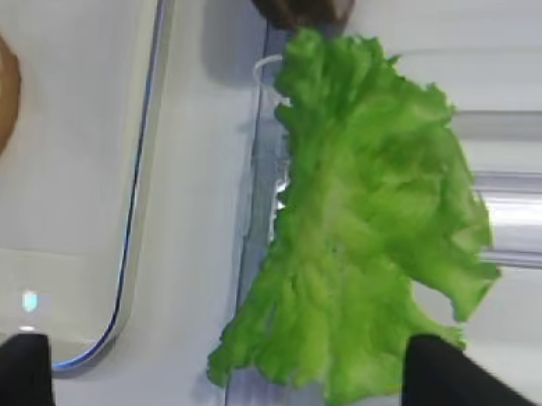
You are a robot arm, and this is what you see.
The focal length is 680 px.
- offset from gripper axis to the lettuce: right by 4.4 cm; up by 0.0 cm
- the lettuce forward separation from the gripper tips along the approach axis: 7.8 cm
